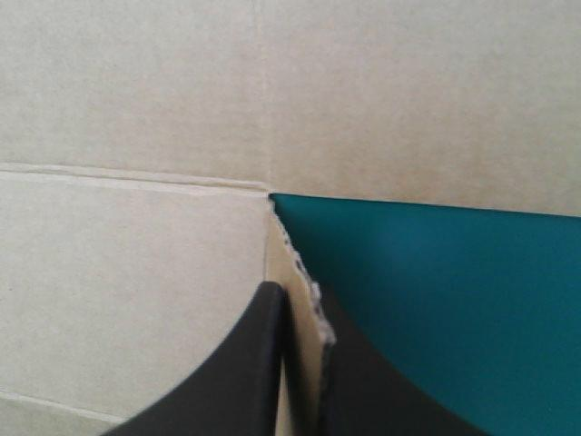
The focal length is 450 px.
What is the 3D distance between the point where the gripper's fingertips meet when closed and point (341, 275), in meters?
0.036

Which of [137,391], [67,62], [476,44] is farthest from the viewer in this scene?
[137,391]

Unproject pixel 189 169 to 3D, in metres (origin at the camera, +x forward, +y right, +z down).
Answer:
(0.154, -0.034, -0.009)

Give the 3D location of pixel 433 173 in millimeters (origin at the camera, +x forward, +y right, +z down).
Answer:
(134, 43, -7)

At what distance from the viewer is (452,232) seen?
13.9 centimetres

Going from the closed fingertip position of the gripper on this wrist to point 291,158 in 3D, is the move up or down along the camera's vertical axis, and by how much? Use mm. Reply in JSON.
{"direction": "up", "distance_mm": 44}

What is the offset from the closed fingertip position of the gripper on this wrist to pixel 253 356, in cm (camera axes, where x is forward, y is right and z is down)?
(-4.0, -0.8, -0.3)

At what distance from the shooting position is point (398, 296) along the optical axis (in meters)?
0.152

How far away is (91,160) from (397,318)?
0.400ft

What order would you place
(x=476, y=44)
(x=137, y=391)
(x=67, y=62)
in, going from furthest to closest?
(x=137, y=391) → (x=67, y=62) → (x=476, y=44)

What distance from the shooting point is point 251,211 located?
154mm

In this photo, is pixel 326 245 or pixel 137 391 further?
pixel 137 391

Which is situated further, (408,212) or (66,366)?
(66,366)

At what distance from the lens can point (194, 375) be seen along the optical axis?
0.076 metres

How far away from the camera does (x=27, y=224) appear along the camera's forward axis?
183 millimetres

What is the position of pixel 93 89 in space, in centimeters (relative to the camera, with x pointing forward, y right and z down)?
(15.2, -6.6, -3.6)

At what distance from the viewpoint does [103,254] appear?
17.9 centimetres

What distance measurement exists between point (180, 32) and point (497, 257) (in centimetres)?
11.9

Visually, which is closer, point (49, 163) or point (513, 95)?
point (513, 95)

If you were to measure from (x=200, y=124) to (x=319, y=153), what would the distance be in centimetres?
4.0

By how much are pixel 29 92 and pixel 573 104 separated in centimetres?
17.1

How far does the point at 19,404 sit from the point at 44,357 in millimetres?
41

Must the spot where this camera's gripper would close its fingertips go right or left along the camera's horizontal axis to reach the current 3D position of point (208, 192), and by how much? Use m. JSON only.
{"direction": "left", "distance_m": 0.029}

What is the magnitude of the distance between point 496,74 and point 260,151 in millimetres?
71

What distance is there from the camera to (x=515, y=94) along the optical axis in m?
0.121

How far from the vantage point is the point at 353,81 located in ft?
0.427

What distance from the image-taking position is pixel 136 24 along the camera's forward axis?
0.140 m
